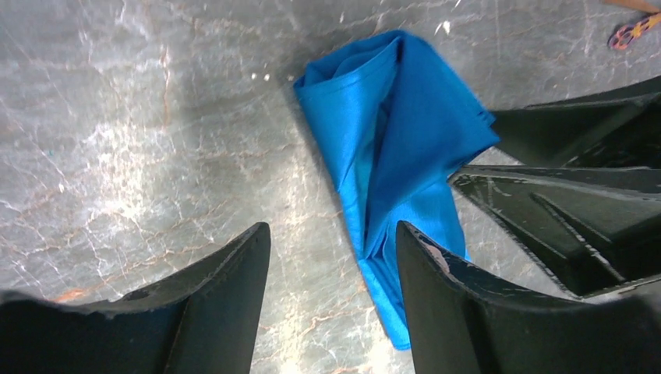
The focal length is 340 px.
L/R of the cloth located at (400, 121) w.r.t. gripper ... Right.
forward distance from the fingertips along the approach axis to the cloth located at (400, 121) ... 69 mm.
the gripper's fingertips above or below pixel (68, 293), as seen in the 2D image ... Above.
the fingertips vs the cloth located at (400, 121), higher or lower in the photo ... Lower.
